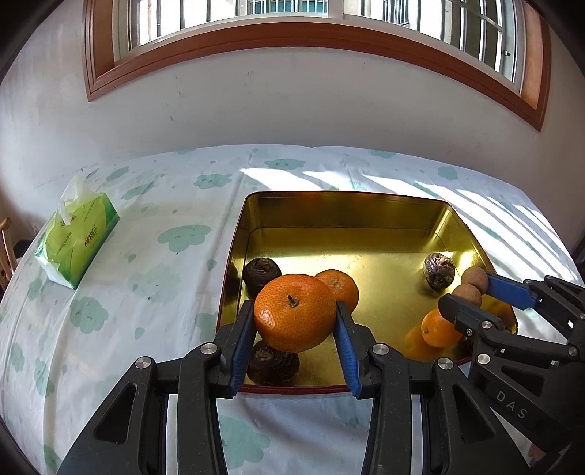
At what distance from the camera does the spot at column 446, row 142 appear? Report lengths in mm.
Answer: Maybe 485 millimetres.
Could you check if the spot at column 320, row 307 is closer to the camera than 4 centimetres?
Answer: No.
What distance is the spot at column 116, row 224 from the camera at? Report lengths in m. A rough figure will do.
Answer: Depth: 0.26 metres.
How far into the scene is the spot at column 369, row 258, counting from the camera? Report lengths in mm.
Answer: Roughly 225 millimetres.
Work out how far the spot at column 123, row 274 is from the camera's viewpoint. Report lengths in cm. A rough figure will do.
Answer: About 20 centimetres from the camera.
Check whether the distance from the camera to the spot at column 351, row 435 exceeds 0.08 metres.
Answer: Yes.
